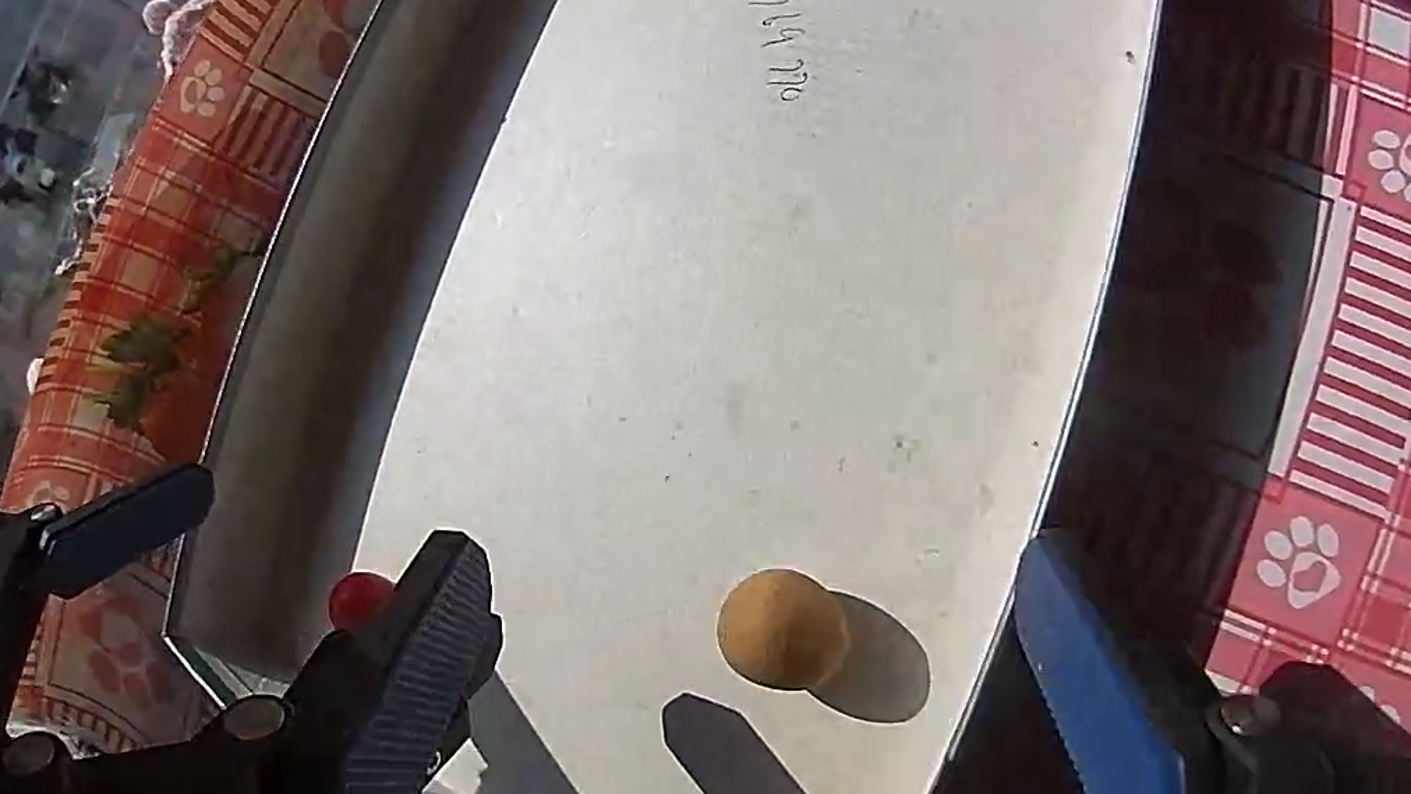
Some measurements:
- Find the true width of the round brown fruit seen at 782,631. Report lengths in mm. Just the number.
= 26
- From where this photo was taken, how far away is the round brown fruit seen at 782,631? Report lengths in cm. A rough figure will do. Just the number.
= 16
